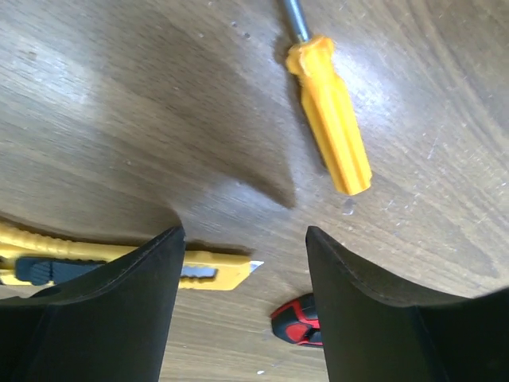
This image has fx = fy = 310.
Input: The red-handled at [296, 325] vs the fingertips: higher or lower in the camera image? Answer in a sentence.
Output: In the camera image, the red-handled at [296, 325] appears lower than the fingertips.
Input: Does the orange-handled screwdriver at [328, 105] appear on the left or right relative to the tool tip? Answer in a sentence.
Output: The orange-handled screwdriver at [328, 105] is positioned to the gripper's right.
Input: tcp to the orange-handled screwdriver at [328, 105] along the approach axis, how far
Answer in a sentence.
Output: The gripper's remaining advance to be level with the orange-handled screwdriver at [328, 105] is 0.020 m.
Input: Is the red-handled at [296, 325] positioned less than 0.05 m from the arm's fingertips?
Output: No
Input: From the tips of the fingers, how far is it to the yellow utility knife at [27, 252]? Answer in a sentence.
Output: The gap from the gripper tips to the yellow utility knife at [27, 252] is around 0.092 m.
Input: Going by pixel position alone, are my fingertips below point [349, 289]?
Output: No.
